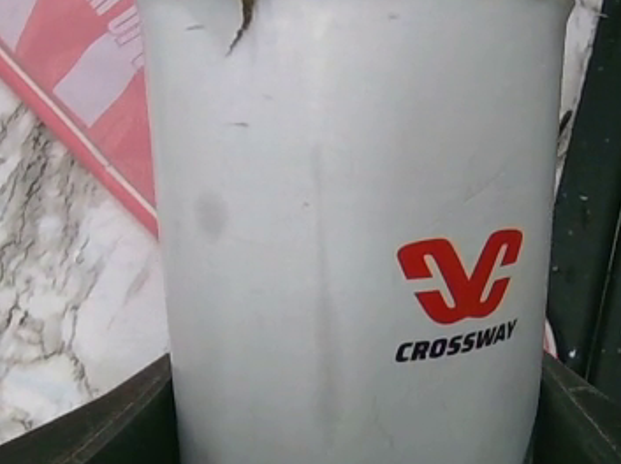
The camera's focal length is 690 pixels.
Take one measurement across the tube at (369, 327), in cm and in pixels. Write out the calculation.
Actual size: about 5.6 cm
Endpoints: (169, 327), (540, 327)
Size in pixels = 540 - 169 = 371 px
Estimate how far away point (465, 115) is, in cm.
8.5
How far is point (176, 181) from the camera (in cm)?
9.4
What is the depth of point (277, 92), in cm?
8.1
